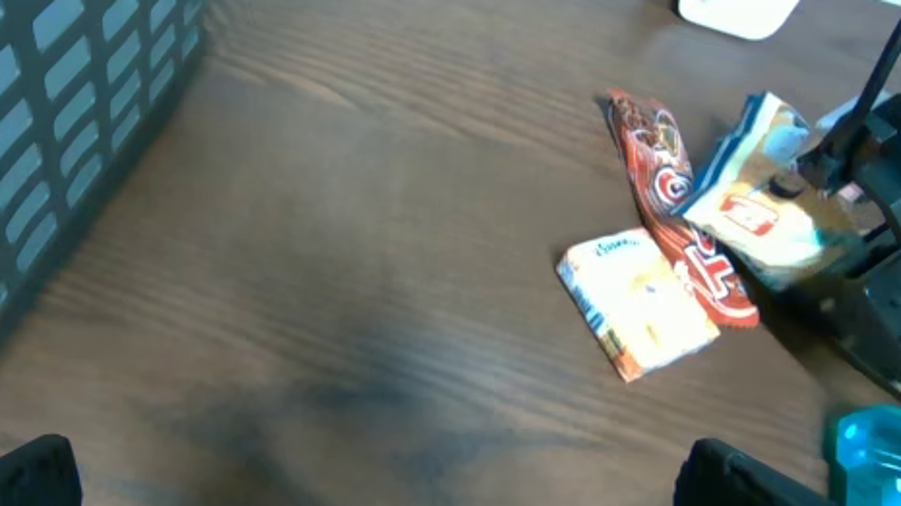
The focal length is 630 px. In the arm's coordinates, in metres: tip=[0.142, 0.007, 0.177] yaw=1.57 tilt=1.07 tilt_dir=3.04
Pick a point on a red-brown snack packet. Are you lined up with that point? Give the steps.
Red-brown snack packet: at (644, 123)
Going straight down, the gripper lands: below the picture
Gap right in the picture: about 0.214 m
Gap up in the picture: about 0.281 m
Picture right, in the arm's axes = (cos(yaw), sin(yaw)) = (cos(1.57), sin(1.57)) = (0.001, 1.000)
Picture up, in the arm's axes = (-sin(yaw), cos(yaw)) = (-1.000, 0.001)
Move = gap right * picture right + gap up * picture up = 0.214 * (0.001, 1.000) + 0.281 * (-1.000, 0.001) = (-0.281, 0.214) m
Target = tip + move = (0.142, 0.007) + (-0.281, 0.214) = (-0.139, 0.221) m
Distance to move = sqrt((-0.281)^2 + 0.214^2) = 0.353 m
Lined up (within 0.02 m)? 0.353 >= 0.02, so no
